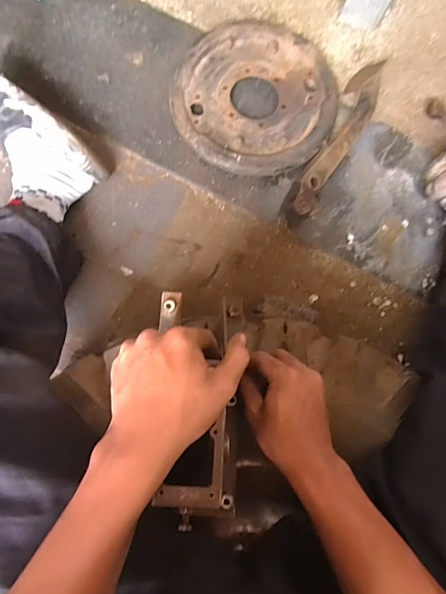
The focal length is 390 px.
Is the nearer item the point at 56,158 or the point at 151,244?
the point at 56,158

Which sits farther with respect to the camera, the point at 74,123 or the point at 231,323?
the point at 74,123

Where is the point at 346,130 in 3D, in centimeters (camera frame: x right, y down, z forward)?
(21.8, -29.5, 68.3)

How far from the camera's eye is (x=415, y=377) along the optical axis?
471 millimetres

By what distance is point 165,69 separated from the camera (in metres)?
0.71

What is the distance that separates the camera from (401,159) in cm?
72.6

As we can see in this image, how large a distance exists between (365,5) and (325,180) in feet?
1.04

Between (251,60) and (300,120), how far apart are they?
14.3 cm

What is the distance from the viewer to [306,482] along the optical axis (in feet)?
1.15

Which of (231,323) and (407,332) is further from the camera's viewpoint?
(407,332)

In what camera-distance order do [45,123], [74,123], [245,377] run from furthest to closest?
[74,123]
[45,123]
[245,377]

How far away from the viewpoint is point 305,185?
65.8cm

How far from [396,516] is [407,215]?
1.696ft

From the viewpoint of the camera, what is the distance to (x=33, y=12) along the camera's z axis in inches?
27.20

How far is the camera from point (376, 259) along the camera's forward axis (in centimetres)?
69.5

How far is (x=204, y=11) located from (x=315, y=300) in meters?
0.58

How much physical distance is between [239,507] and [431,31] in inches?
35.97

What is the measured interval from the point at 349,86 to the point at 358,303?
1.344 ft

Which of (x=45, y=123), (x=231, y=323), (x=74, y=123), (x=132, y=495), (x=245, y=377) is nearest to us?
(x=132, y=495)

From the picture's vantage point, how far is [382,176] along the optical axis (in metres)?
0.72

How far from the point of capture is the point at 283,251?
69.5 centimetres

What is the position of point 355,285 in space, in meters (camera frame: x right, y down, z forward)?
(0.237, -0.020, 0.691)

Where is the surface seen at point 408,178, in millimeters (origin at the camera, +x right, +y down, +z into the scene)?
(345, -219, 717)
